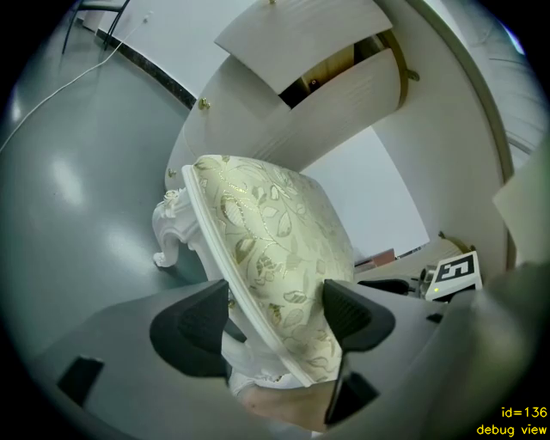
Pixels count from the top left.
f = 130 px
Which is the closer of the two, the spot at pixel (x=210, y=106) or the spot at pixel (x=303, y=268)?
The spot at pixel (x=303, y=268)
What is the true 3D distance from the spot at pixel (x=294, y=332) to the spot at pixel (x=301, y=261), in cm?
5.0 cm
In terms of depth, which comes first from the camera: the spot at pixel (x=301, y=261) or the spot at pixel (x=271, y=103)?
The spot at pixel (x=301, y=261)
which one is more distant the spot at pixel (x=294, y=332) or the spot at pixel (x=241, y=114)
The spot at pixel (x=241, y=114)
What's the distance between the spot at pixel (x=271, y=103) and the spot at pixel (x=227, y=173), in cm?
18.3 cm
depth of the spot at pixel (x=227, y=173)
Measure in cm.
8.6 cm
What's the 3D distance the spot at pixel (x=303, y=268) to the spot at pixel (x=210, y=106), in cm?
33.2 cm
